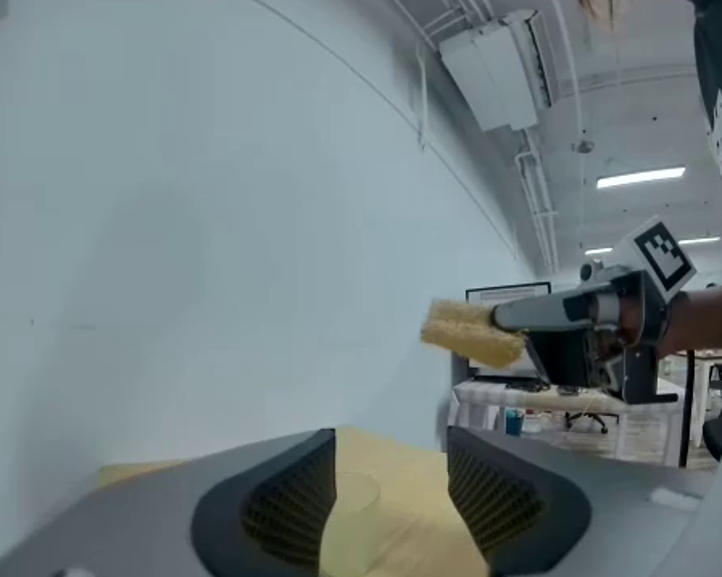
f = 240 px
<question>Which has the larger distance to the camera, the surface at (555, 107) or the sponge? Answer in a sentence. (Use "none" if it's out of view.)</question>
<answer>It would be the surface at (555, 107).</answer>
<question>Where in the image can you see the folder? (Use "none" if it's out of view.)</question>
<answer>none</answer>
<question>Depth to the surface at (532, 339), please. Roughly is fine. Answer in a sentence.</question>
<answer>The surface at (532, 339) sits about 8 inches away.</answer>
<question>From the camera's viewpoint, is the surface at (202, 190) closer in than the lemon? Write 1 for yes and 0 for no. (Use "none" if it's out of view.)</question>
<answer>none</answer>
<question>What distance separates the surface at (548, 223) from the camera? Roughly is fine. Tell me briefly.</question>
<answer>Approximately 116 inches.</answer>
